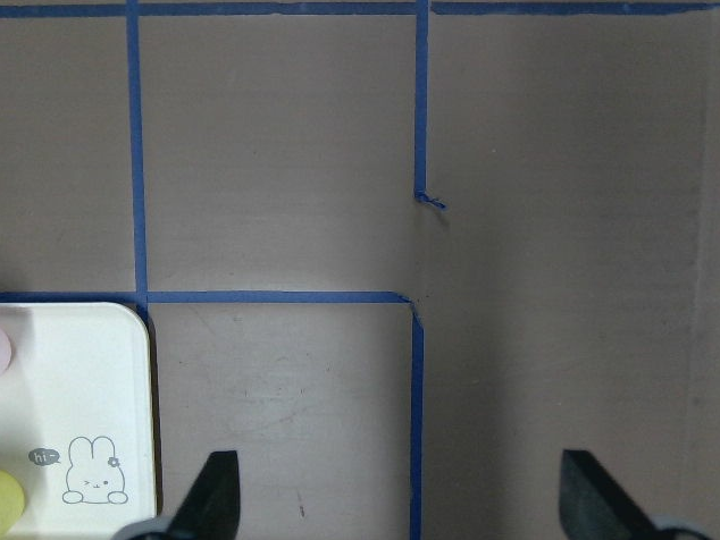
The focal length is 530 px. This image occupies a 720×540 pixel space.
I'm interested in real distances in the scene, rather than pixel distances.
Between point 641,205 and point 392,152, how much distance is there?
0.216 m

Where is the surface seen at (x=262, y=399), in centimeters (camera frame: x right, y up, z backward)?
(-8.6, -11.5, -46.4)

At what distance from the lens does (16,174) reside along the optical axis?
45.2cm

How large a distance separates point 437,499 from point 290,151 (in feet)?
1.092

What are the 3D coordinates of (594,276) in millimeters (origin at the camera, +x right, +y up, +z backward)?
(202, -5, -449)

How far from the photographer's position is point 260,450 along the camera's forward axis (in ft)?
1.535

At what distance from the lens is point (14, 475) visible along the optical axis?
47.3 centimetres

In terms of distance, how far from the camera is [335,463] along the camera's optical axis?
0.468 meters

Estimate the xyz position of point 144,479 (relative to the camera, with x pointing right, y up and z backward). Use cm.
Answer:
(-19.2, -18.7, -47.0)

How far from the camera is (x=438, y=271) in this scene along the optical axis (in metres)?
0.452

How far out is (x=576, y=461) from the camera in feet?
0.450

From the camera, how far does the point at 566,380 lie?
457 mm

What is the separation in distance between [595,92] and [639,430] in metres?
0.296

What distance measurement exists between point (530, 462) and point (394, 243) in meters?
0.229

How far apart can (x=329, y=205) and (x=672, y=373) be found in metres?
0.333

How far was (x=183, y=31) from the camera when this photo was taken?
0.439 m

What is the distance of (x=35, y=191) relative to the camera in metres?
0.453

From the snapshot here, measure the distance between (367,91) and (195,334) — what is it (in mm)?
255
